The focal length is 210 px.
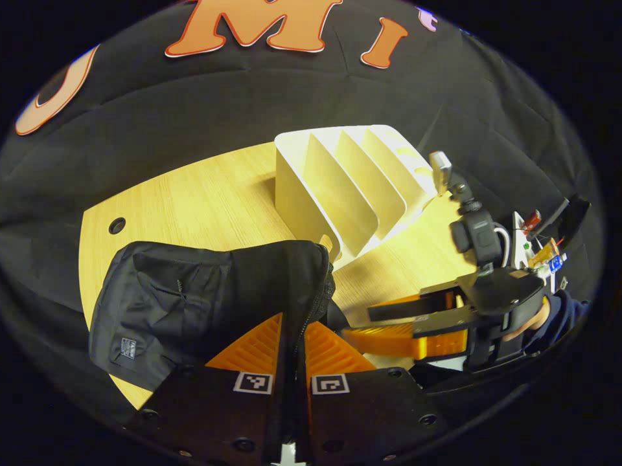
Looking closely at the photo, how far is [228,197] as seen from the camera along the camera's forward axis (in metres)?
0.48

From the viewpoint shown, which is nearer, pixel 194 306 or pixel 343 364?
pixel 343 364

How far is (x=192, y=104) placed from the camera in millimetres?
327

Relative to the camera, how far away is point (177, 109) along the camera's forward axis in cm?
31.5

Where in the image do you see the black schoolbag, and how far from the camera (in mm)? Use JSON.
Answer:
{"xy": [188, 297], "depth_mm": 270}

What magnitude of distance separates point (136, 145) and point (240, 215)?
1.142 ft

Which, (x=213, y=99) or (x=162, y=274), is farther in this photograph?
(x=213, y=99)

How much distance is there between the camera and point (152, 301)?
252 mm

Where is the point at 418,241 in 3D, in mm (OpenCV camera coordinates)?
(290, 23, 502)

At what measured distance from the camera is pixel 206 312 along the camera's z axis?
0.874 ft

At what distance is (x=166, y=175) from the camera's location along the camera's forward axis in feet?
1.60

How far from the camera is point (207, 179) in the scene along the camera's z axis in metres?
0.50

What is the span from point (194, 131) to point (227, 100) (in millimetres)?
122

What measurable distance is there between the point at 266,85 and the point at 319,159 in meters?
0.29

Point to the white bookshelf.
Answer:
(351, 188)

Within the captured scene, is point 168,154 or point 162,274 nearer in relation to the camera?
point 162,274

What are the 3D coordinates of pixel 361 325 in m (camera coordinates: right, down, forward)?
(0.102, 0.201, 0.356)

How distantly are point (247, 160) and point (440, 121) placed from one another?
73.0 cm

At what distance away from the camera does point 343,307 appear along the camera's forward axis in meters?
0.37
